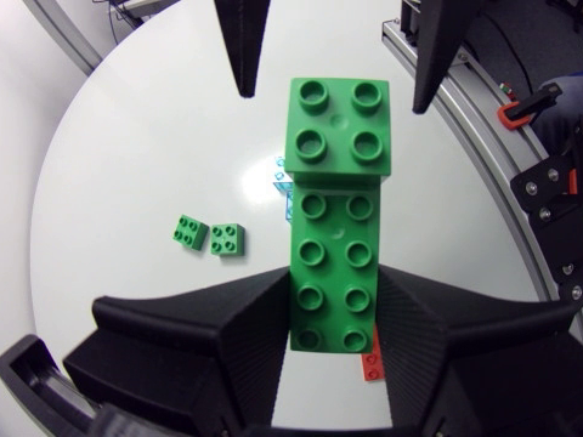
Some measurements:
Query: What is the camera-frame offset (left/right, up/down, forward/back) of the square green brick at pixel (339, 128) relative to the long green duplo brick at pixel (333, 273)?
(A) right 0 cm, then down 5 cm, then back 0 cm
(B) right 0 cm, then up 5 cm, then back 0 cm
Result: B
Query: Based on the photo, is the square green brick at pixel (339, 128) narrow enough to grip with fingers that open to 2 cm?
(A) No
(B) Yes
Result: A
